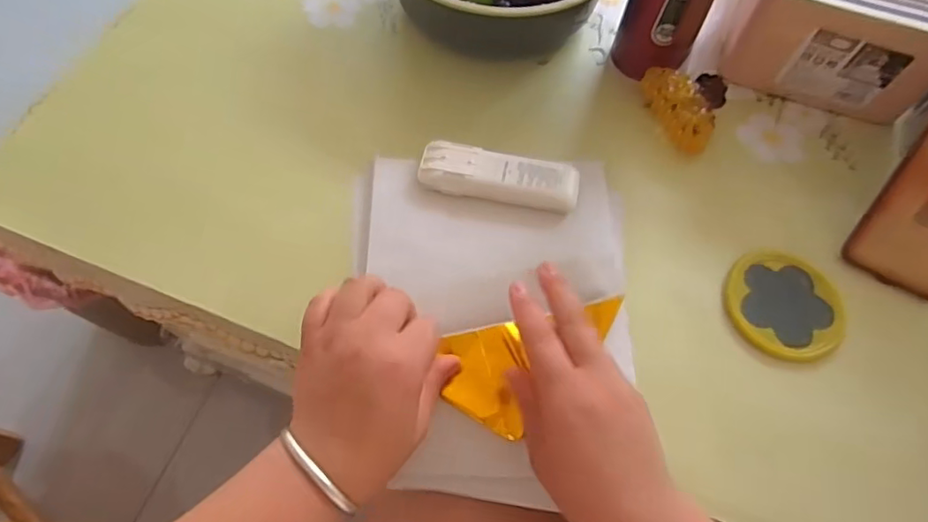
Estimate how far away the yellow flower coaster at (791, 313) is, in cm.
42.8
